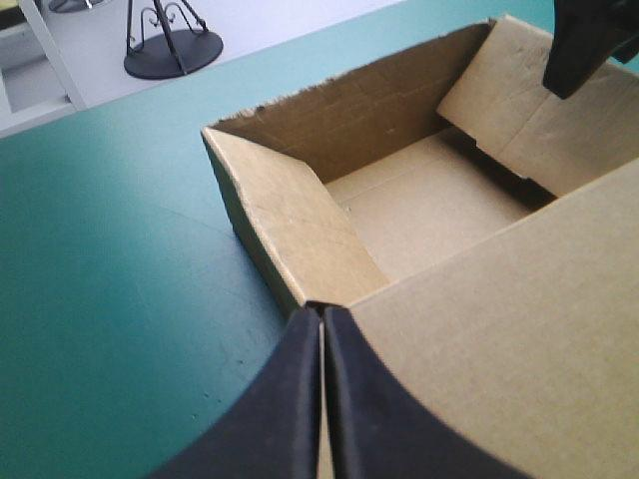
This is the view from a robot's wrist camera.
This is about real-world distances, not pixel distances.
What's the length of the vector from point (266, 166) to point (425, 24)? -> 41.6cm
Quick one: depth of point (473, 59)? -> 42.9cm
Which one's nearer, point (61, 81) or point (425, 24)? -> point (425, 24)
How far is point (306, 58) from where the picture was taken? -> 62.9cm
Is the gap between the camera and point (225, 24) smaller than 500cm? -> yes
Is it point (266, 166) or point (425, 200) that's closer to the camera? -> point (266, 166)
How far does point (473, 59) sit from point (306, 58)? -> 25.7cm
